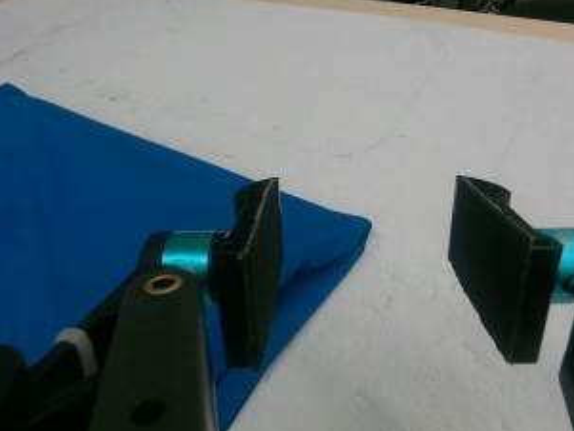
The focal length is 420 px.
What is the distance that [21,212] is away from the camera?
27.0 centimetres

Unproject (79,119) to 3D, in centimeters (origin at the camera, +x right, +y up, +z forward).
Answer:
(-15.7, 7.3, 33.0)

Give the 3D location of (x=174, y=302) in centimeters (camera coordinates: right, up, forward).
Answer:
(-1.8, -1.4, 6.9)

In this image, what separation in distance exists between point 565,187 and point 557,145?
0.036 meters

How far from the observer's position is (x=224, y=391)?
16.7cm

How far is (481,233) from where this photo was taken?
90mm

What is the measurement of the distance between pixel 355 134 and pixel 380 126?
0.70 inches

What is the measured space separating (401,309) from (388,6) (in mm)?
335

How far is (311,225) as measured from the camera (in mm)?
218

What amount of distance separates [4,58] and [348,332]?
472 millimetres

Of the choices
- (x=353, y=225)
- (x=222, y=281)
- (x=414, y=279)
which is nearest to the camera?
(x=222, y=281)

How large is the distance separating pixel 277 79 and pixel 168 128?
0.311 ft

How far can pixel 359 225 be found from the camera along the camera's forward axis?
0.697 ft

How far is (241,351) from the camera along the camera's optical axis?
0.277ft

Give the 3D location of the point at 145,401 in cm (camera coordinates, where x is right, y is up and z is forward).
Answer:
(-1.7, -2.2, 5.1)

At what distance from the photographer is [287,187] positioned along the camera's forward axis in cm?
24.8

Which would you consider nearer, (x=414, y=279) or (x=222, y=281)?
(x=222, y=281)

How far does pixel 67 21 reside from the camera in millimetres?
504

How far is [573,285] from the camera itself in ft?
0.242

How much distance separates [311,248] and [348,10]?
0.304 metres

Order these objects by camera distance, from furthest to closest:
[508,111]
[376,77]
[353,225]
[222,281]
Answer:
[376,77]
[508,111]
[353,225]
[222,281]

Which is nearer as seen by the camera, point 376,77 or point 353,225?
point 353,225

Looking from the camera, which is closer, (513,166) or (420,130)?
(513,166)
